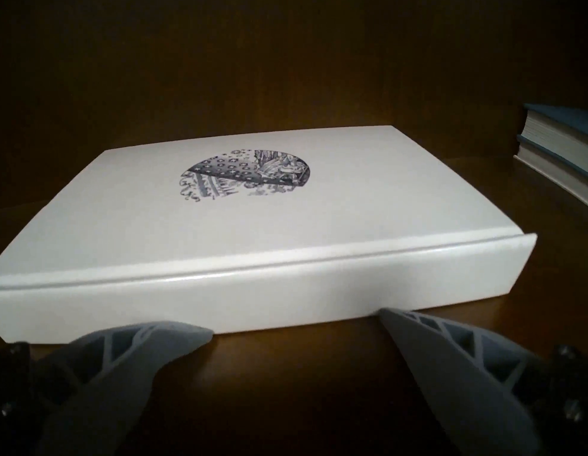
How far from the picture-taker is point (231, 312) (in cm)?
10.3

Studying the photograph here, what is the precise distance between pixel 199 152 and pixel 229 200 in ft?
0.246

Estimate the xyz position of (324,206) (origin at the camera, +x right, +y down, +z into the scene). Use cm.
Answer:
(1.3, -0.9, 12.1)

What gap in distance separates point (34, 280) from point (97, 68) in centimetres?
17.2

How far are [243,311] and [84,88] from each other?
212mm

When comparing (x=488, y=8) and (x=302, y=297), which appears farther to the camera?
(x=488, y=8)

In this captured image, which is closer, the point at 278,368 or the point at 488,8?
the point at 278,368

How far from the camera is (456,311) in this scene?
115 millimetres

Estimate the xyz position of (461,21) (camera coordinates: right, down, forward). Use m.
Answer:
(0.127, -0.158, 0.194)

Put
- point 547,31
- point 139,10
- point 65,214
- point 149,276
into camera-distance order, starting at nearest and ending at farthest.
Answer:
point 149,276 → point 65,214 → point 139,10 → point 547,31

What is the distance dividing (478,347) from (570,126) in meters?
0.232

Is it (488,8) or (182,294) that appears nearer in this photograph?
(182,294)

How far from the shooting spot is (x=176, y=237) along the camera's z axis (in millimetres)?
105

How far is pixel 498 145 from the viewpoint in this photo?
9.97 inches

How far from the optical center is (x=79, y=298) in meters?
0.091

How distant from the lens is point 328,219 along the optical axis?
113 mm

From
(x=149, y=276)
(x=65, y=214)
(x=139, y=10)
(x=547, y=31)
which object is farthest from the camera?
(x=547, y=31)

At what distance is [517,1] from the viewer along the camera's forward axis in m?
0.183

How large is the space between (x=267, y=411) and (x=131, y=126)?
220mm

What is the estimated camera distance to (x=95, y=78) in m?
0.189

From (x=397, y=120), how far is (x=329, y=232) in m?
0.173

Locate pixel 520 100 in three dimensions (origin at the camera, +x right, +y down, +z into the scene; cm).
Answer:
(20.5, -11.6, 23.2)

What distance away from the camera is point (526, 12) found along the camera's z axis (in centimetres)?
18.8
